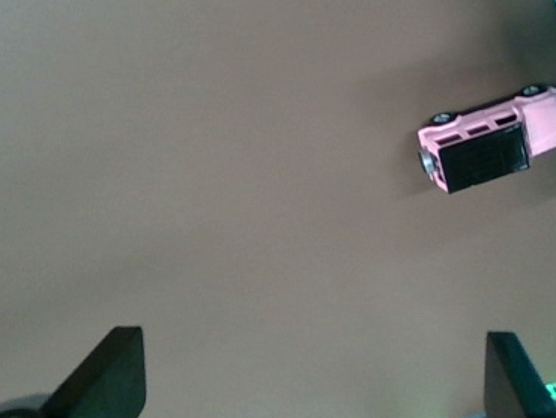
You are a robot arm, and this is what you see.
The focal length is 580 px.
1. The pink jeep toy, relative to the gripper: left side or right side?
Right
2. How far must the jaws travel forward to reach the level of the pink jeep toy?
11.6 inches
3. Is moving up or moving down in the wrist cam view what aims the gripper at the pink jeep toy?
Up
